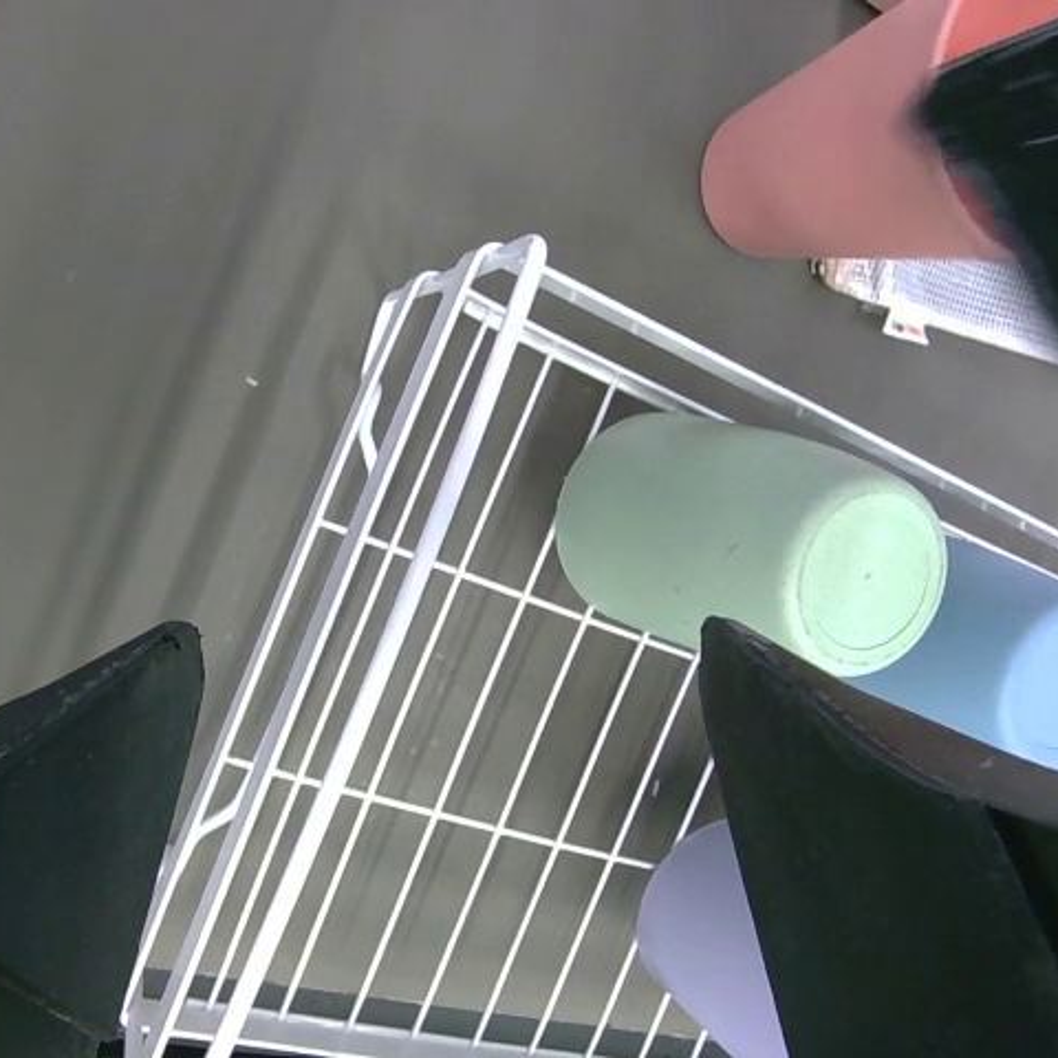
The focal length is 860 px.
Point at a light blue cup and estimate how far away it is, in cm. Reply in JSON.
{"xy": [1019, 666], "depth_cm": 23.7}
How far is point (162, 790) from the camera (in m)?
0.129
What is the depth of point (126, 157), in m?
0.284
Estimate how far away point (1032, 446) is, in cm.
42.4
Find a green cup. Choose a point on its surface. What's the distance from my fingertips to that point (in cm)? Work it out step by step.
Where the fingertips would meet: pixel (446, 641), depth ≈ 14.9 cm
Green cup: pixel (691, 519), depth ≈ 23.7 cm
Forward = object depth - fingertip depth = 23.7 - 14.9 = 8.8 cm
Right of the fingertips ≈ 6.8 cm
Down from the fingertips ≈ -2.2 cm
Distance = √(forward² + right² + down²) = √(8.8² + 6.8² + (-2.2)²) = 11.3 cm
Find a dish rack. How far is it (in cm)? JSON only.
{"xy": [452, 776], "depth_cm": 35.5}
